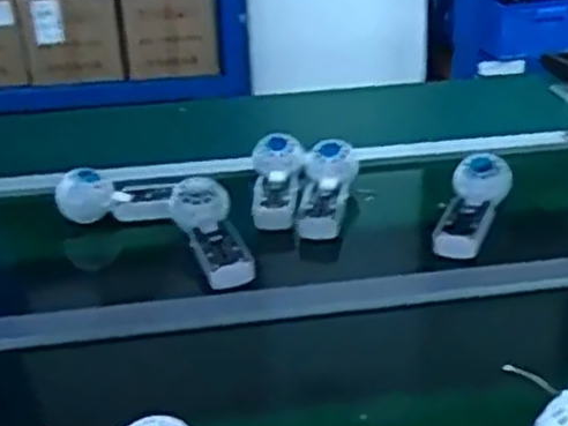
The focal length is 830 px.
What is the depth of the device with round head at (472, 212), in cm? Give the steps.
Edge pixels: (495, 154), (442, 257)
True size ≈ 12.9 cm
Apparent size = √((495 − 442)² + (257 − 154)²) = 116 px
Depth = focal length × true size ÷ apparent size = 830 × 12.9 ÷ 116 = 92.3 cm
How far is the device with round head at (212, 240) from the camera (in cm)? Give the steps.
Edge pixels: (188, 177), (233, 288)
True size ≈ 13.3 cm
Apparent size = √((233 − 188)² + (288 − 177)²) = 120 px
Depth = focal length × true size ÷ apparent size = 830 × 13.3 ÷ 120 = 92.0 cm
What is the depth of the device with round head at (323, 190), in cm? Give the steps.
Edge pixels: (336, 139), (319, 241)
True size ≈ 12.1 cm
Apparent size = √((336 − 319)² + (241 − 139)²) = 103 px
Depth = focal length × true size ÷ apparent size = 830 × 12.1 ÷ 103 = 97.5 cm
